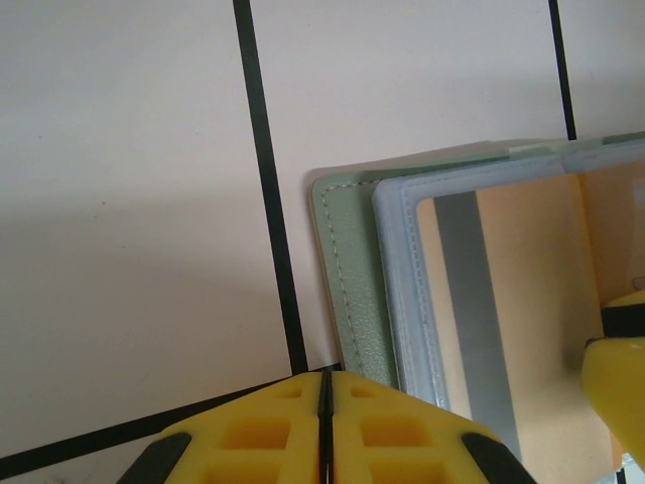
Report the point-to-point distance between the surface at (91, 198) and the surface at (393, 267). In mm, please.
Answer:
My estimate is 66 millimetres.
What's the camera's distance to the surface at (509, 331)? In mm, please.
Answer:
103 millimetres or so.
If you stretched a string from the surface at (180, 313) straight to the surface at (509, 331), how long would it be? In mm, please.
Answer:
Around 81 millimetres, point to point.
How much distance separates the camera from the surface at (274, 193)? In mm, please.
Answer:
91 millimetres.
What's the spatial distance between the surface at (195, 356) and the surface at (274, 193)? In mm, please.
Answer:
They're about 40 millimetres apart.
From the camera, how far is the surface at (91, 198)? In mm, please.
Answer:
It's 78 millimetres away.
I'd like the distance from the camera to the surface at (180, 313). In mm, please.
Answer:
It's roughly 84 millimetres from the lens.
